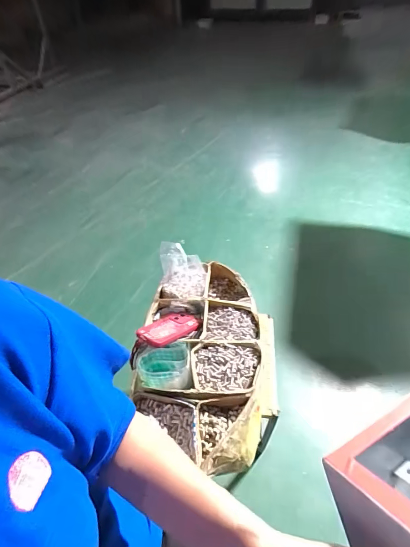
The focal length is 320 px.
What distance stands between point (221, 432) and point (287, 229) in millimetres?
1276

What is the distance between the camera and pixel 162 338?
0.741 metres

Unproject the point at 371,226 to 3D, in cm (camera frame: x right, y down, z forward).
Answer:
(102.3, -28.9, 196.2)

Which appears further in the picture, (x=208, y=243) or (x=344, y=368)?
(x=208, y=243)

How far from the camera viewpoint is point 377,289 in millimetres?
1502

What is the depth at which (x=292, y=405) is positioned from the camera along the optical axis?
1.252 metres

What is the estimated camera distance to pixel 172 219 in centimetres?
189.6

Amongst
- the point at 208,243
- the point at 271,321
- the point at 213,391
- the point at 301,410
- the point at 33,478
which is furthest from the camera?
the point at 208,243

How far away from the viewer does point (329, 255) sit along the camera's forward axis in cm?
161.3

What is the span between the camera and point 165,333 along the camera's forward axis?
76.1cm

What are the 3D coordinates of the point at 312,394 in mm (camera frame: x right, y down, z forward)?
(413, 467, 1233)

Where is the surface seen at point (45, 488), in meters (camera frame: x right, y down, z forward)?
(-0.104, 0.140, 0.208)

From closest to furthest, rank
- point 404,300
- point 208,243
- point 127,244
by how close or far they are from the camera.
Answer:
1. point 404,300
2. point 208,243
3. point 127,244

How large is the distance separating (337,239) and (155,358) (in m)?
1.243

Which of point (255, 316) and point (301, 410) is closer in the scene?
point (255, 316)

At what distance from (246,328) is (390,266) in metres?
1.095

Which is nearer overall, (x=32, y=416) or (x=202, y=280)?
(x=32, y=416)

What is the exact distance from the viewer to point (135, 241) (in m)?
2.025

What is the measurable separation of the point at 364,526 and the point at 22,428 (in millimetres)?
256

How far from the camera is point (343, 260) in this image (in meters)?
1.599

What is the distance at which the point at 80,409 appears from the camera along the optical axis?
0.244 meters

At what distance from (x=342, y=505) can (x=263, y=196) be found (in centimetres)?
219.1

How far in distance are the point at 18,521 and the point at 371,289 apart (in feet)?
5.229
